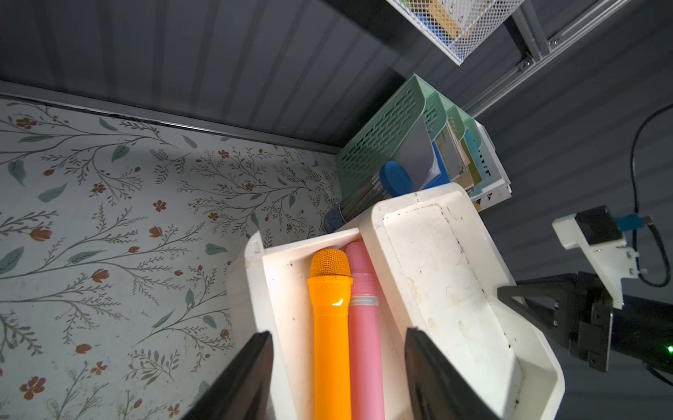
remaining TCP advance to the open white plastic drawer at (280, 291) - 12.3cm
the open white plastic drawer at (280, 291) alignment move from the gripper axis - left 5.8cm, then down 9.5cm
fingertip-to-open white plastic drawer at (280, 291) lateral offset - left 5.8cm
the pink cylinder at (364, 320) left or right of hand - right
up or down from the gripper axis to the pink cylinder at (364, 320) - down
